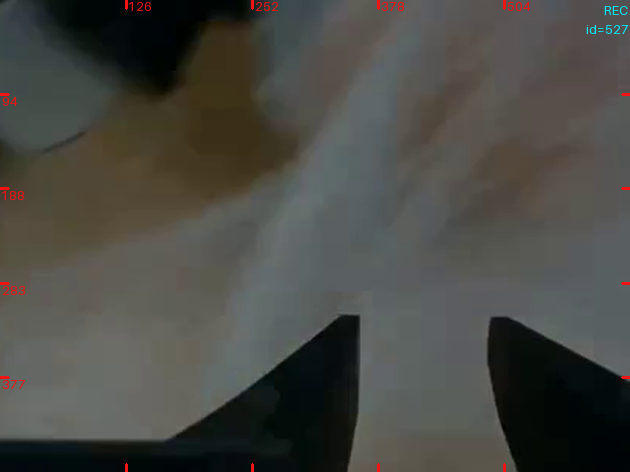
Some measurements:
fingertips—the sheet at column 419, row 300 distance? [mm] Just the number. 82
